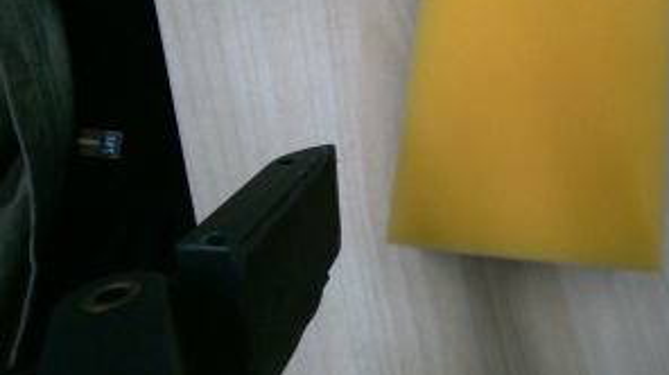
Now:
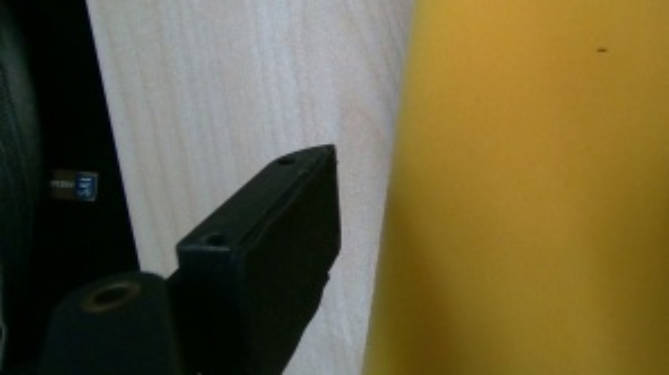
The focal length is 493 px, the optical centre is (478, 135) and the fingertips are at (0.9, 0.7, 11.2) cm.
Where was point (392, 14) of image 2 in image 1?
out of view
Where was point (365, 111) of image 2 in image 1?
[383, 30]
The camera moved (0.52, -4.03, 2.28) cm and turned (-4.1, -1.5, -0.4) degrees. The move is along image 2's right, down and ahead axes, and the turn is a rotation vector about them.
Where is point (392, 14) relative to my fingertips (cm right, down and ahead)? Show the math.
In image 1: out of view, so can't triangulate
Depth ≈ 14.4 cm
Right of the camera = (x − centre x) × depth ÷ focal length = (392 − 478) × 14.4 ÷ 493 = -2.5 cm
Down from the camera = (y − centre y) × depth ÷ focal length = (14 − 135) × 14.4 ÷ 493 = -3.5 cm
Offset = (right, down, depth) − fingertips = (-2.5, -3.5, 14.4) − (0.9, 0.7, 11.2) = (-3.4, -4.2, 3.2) cm
Between the fingers? no
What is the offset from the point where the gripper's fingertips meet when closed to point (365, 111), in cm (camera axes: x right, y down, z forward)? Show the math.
In image 1: (383, 30)
Lens distortion: small
Corrected for the turn = (383, 30) rotated by (4.1, 1.5, 0.4) degrees = (396, -8)
Disparity in y = -8 − 111 = -119 px
Pixels from centre = -8 − 135 = -143 px
Depth = (focal length × move down − pixels from centre × move ahead) ÷ disparity = (493 × (-4.03) − (-143) × 2.28) ÷ (-119) = (-1986.79 − (-326.04)) ÷ (-119) = -1660.75 ÷ (-119) = 14.0 cm
Right of the camera = (x − centre x) × depth ÷ focal length = (365 − 478) × 14.0 ÷ 493 = -3.2 cm
Down from the camera = (y − centre y) × depth ÷ focal length = (111 − 135) × 14.0 ÷ 493 = -0.7 cm
Offset = (right, down, depth) − fingertips = (-3.2, -0.7, 14.0) − (0.9, 0.7, 11.2) = (-4.1, -1.4, 2.8) cm
Between the fingers? no
